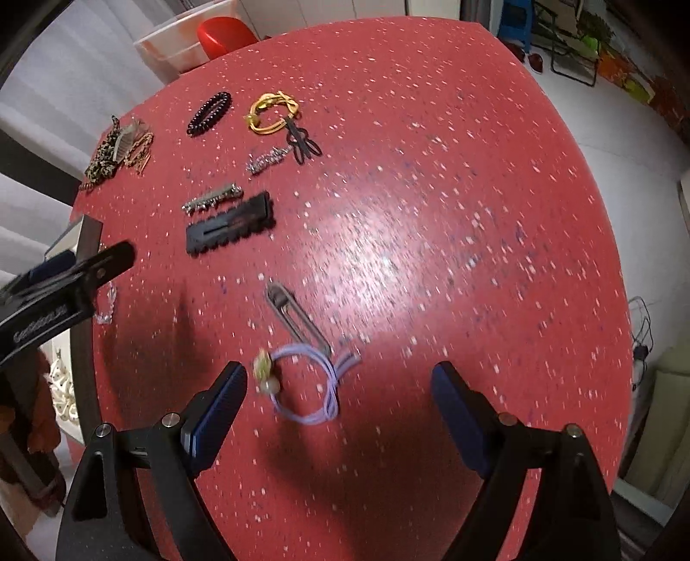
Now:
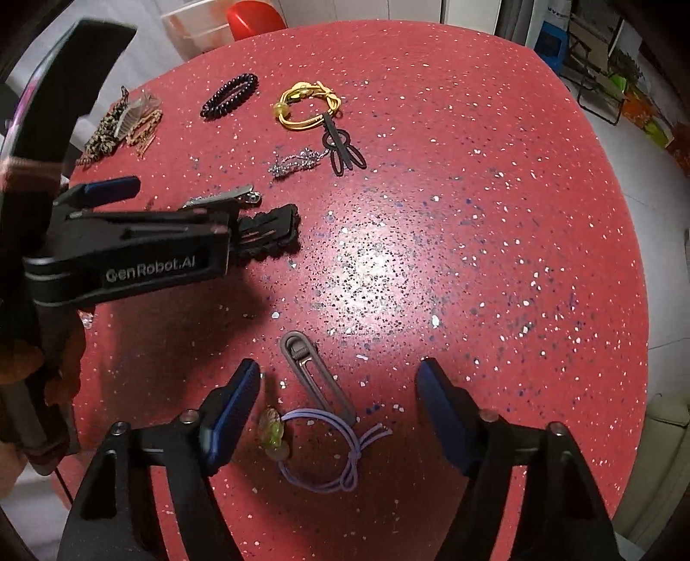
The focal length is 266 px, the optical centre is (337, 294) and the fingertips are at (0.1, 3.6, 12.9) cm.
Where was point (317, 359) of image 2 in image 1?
[294, 304]
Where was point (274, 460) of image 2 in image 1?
[267, 394]
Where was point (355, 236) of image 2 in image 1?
[316, 207]
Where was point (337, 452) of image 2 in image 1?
[318, 382]
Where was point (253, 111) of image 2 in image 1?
[230, 123]
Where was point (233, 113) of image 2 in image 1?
[214, 127]
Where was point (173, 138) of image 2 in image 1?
[166, 155]
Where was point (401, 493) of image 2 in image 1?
[381, 420]
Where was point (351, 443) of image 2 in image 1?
[329, 373]
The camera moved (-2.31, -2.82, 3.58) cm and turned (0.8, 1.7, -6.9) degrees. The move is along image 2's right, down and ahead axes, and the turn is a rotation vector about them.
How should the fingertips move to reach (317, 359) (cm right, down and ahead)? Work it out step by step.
In image 1: (294, 304)
Lens distortion: small
Without the rotation = (294, 304) rotated by (-0.8, -1.7, 6.9) degrees = (285, 302)
Disparity in y = 302 − 359 = -57 px
Pixels from centre = 302 − 294 = 8 px
Depth = (focal length × move down − pixels from centre × move ahead) ÷ disparity = (266 × (-2.82) − 8 × 3.58) ÷ (-57) = (-750.12 − 28.64) ÷ (-57) = -778.76 ÷ (-57) = 13.7 cm
Right of the camera ≈ -1.1 cm
Down from the camera ≈ 3.5 cm
From the fingertips = (right, down, depth) − fingertips = (-1.1, 3.5, 13.7) − (0.1, 3.6, 12.9) = (-1.2, -0.1, 0.8) cm
Between the fingers? maybe
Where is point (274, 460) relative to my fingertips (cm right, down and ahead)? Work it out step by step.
In image 1: (267, 394)
Lens distortion: too large to triangulate
Depth by eye ≈ 12.0 cm
Right of the camera ≈ -3.4 cm
Down from the camera ≈ 8.9 cm
From the fingertips = (right, down, depth) − fingertips = (-3.4, 8.9, 12.0) − (0.1, 3.6, 12.9) = (-3.5, 5.3, -0.9) cm
Between the fingers? no
